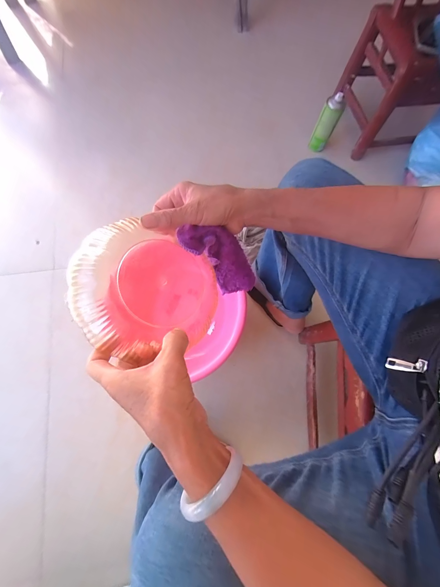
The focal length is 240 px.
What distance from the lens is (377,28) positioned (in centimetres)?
67.2

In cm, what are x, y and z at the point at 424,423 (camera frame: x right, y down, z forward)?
(20.0, 12.8, 23.3)

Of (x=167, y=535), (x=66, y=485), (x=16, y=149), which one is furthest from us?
(x=16, y=149)

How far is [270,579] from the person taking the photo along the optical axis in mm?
166

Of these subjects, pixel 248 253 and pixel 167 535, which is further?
pixel 248 253

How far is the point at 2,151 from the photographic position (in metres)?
1.034

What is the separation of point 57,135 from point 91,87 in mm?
251

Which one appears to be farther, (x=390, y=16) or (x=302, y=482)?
(x=390, y=16)

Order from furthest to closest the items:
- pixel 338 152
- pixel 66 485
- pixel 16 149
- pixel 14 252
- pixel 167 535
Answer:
pixel 16 149
pixel 338 152
pixel 14 252
pixel 66 485
pixel 167 535

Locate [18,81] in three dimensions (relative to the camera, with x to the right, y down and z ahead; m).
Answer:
(-0.878, -0.925, 1.037)

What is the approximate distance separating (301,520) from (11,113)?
1.596 metres

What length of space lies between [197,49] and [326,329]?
139.4cm

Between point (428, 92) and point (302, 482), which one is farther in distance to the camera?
point (428, 92)

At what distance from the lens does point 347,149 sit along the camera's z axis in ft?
2.827

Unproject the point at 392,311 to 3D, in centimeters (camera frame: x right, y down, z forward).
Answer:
(24.5, 2.6, 33.7)

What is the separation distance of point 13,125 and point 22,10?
23.60 inches

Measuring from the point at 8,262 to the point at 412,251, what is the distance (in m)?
1.040

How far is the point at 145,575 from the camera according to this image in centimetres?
19.3

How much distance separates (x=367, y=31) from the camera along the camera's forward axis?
2.222 ft

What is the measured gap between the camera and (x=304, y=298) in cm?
56.6

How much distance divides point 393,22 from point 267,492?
3.671 feet

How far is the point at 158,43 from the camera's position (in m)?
1.086

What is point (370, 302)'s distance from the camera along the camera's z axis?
34.7 centimetres
